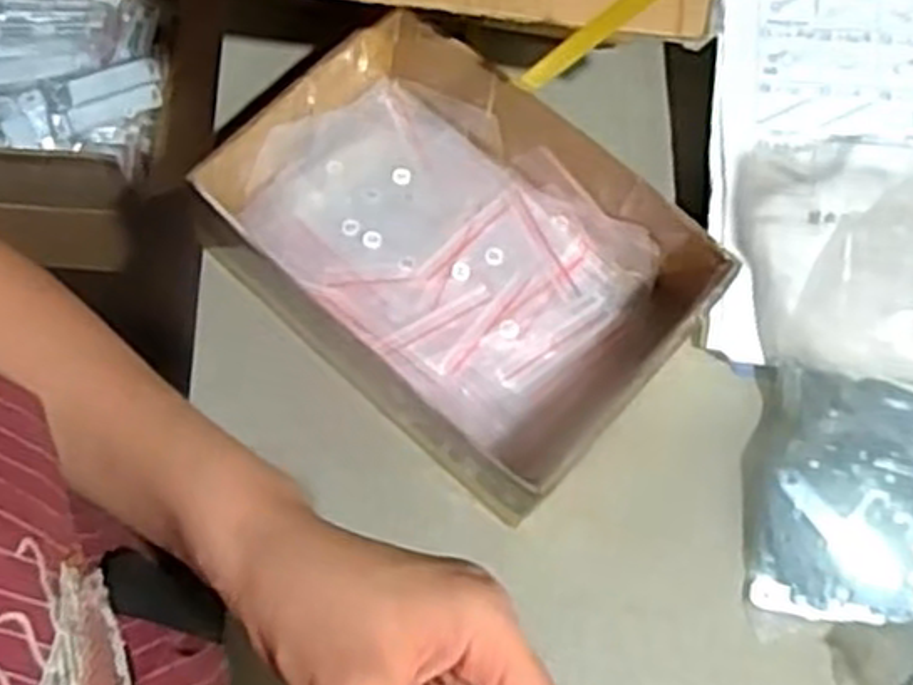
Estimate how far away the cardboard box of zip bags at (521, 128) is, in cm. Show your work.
Edges: (283, 88), (630, 401)
True span ≈ 26.3 cm
Span in pixels = √((630 - 283)² + (401 - 88)²) = 467 px
Focal length ≈ 1060 px
Depth = focal length × true span / span in pixels = 1060 × 26.3 / 467 = 59.7 cm
